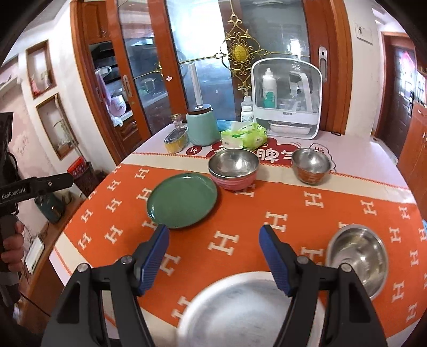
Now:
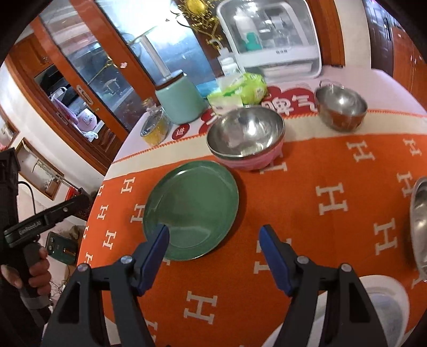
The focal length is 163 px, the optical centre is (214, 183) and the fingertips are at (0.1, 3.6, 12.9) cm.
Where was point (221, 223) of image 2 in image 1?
[197, 214]
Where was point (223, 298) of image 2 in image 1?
[183, 259]
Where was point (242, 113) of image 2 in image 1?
[236, 152]
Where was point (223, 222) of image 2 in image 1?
[199, 213]
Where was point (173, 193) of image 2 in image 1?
[173, 188]
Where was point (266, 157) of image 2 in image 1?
[238, 183]
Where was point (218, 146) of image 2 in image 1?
[214, 168]
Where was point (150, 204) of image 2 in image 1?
[154, 191]
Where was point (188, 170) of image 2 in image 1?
[189, 177]
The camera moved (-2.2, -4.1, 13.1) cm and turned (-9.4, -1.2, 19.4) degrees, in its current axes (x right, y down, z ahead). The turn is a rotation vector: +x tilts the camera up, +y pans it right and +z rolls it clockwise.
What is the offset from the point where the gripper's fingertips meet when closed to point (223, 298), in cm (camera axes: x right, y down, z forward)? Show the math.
Same point in image 1: (183, 259)
Lens distortion: too large to triangulate
Estimated depth: about 17.2 cm
Right of the camera: about 1.2 cm
Down from the camera: about 14.7 cm
From the fingertips = (right, down, depth) - fingertips = (1.2, 14.7, 17.2) - (0.1, 3.6, 12.9) = (1.1, 11.1, 4.3) cm
Between the fingers? no
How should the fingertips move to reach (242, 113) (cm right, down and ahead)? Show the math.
Same point in image 1: (236, 152)
Lens distortion: too large to triangulate
Estimated depth: about 25.8 cm
Right of the camera: about 4.9 cm
Down from the camera: about -12.0 cm
From the fingertips = (right, down, depth) - fingertips = (4.9, -12.0, 25.8) - (0.1, 3.6, 12.9) = (4.8, -15.6, 12.9) cm
Between the fingers? no
